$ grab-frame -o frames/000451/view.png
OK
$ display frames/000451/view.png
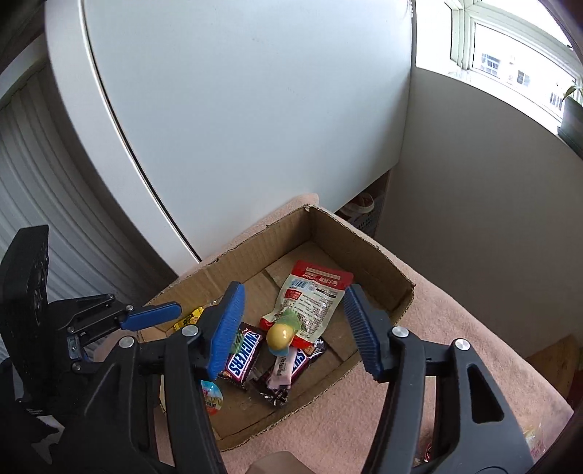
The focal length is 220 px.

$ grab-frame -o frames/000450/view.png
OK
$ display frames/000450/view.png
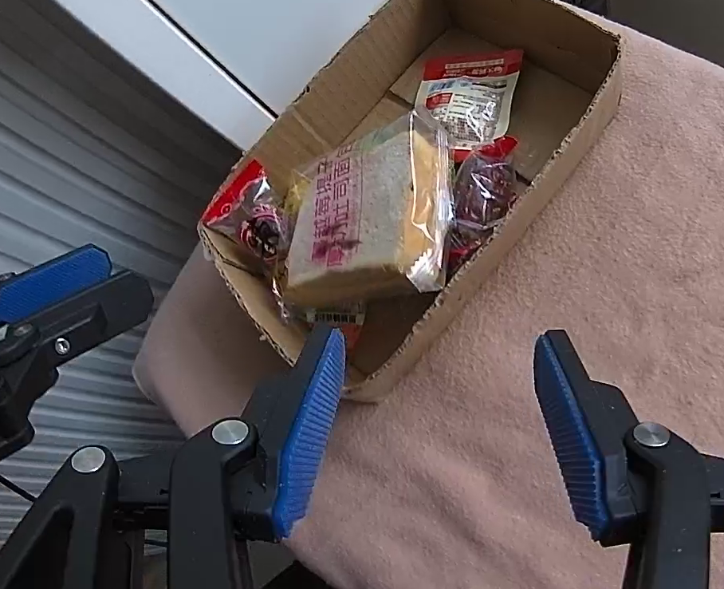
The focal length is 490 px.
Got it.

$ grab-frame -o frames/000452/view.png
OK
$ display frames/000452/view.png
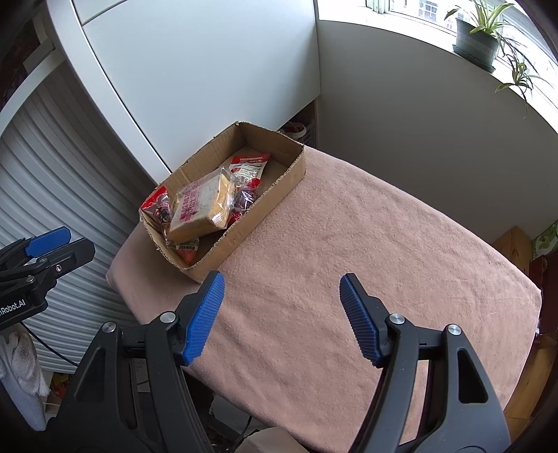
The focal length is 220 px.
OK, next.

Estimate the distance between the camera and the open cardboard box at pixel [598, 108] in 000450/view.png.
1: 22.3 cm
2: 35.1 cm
1
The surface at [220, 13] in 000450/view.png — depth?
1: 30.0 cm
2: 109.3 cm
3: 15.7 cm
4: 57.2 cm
1
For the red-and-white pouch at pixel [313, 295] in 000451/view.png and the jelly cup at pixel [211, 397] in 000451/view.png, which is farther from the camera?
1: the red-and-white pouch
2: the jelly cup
1
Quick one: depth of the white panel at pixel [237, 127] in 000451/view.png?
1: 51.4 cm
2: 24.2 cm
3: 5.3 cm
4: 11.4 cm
2
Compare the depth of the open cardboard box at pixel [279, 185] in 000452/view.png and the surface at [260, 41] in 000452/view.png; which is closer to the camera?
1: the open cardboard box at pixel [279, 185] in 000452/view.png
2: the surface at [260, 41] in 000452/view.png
1
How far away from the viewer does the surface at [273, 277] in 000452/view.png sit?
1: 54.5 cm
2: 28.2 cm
2
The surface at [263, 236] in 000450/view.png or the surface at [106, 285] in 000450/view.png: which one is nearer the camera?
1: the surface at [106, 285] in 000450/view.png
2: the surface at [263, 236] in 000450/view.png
1
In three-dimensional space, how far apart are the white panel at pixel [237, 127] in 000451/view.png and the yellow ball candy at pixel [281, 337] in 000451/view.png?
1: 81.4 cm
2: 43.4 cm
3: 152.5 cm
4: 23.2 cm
4
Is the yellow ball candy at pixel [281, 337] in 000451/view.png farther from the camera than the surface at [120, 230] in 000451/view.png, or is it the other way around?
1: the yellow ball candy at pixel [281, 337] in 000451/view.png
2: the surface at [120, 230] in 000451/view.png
2
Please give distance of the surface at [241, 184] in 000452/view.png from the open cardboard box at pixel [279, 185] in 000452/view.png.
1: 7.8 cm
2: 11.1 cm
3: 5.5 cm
1
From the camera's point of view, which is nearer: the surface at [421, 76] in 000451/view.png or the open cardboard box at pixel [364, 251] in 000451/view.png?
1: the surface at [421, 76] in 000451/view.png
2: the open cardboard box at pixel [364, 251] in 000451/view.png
2
